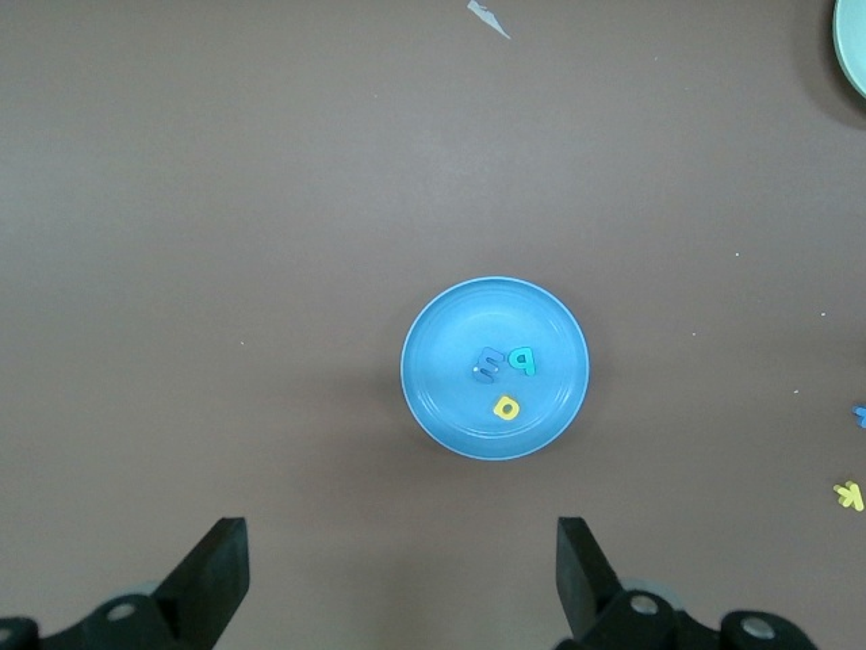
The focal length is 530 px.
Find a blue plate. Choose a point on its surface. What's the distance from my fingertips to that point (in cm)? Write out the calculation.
Where the fingertips would meet: pixel (404, 529), depth ~ 16.4 cm
Blue plate: pixel (494, 366), depth ~ 56.8 cm
Forward = object depth - fingertip depth = 56.8 - 16.4 = 40.4 cm
Right of the fingertips ~ 7.2 cm
Down from the fingertips ~ -2.4 cm
Straight-line distance = sqrt(forward**2 + right**2 + down**2) = sqrt(40.4**2 + 7.2**2 + (-2.4)**2) = 41.1 cm
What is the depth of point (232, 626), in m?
0.635
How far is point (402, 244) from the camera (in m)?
0.561
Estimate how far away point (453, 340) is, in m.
0.567
